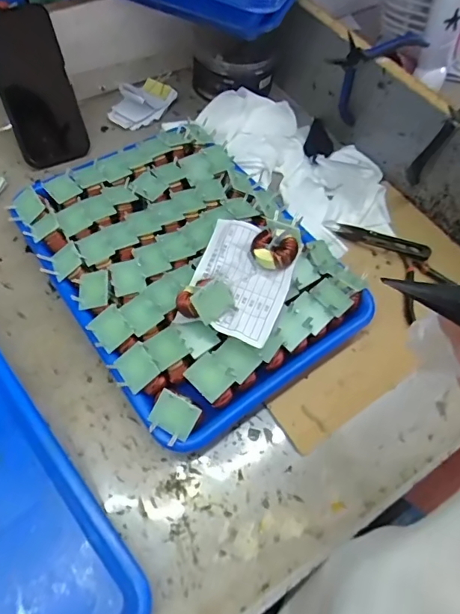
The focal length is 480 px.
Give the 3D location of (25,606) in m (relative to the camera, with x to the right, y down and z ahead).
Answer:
(-0.147, 0.215, 0.349)

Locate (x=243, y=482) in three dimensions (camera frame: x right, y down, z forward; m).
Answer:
(0.011, 0.147, 0.413)

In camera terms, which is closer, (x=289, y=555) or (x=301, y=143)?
(x=289, y=555)

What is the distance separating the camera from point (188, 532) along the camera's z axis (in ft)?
1.27

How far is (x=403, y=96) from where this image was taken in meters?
0.52

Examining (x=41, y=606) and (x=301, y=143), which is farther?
(x=301, y=143)

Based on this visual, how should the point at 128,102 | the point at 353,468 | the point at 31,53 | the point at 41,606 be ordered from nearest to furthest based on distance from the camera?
the point at 41,606, the point at 353,468, the point at 31,53, the point at 128,102

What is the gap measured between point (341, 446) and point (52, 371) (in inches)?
10.57

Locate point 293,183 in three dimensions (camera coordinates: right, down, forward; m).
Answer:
(0.077, -0.150, 0.573)

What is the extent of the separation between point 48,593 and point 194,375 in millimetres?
189

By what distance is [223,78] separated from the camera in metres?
0.60

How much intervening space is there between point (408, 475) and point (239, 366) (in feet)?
0.58

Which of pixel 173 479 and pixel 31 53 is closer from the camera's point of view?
pixel 173 479

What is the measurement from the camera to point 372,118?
0.56m

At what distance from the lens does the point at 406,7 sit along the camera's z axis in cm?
58.9

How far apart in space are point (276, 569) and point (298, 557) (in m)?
0.02

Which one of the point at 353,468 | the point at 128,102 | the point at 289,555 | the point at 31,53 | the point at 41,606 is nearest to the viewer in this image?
the point at 41,606

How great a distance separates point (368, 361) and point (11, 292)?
36.4 cm

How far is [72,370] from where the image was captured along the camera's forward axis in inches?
17.20

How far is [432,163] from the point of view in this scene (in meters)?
0.52

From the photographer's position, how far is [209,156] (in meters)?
0.53

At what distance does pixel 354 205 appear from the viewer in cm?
56.9

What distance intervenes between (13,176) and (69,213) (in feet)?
0.41
